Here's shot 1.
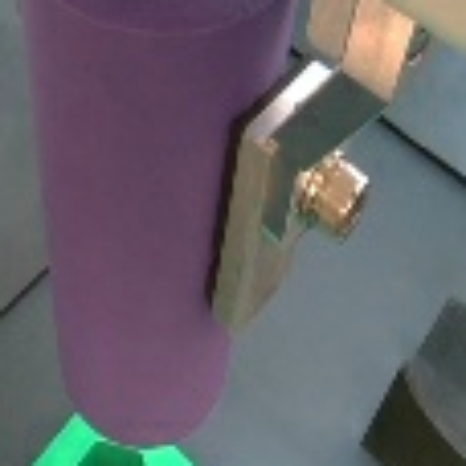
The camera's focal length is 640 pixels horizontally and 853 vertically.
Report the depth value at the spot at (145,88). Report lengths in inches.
4.0
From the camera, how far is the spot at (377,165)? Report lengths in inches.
24.5
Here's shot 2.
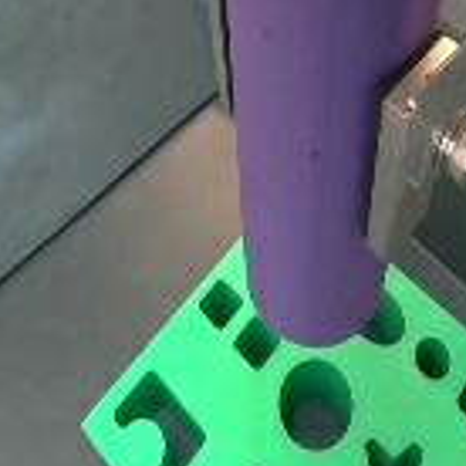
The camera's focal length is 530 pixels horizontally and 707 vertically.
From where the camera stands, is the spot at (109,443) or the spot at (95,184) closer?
spot at (109,443)
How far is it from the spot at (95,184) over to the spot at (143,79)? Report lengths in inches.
3.8
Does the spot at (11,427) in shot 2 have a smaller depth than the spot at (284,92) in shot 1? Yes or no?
No.
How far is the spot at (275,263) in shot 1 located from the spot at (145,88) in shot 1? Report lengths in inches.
1.8
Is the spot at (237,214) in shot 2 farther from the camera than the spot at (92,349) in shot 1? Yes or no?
Yes.
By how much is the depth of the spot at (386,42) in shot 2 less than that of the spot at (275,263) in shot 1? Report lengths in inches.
1.0
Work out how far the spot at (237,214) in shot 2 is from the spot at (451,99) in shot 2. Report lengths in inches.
16.0
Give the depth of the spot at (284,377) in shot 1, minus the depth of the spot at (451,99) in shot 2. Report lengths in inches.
14.8
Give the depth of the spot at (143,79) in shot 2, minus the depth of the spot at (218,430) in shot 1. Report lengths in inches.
4.2
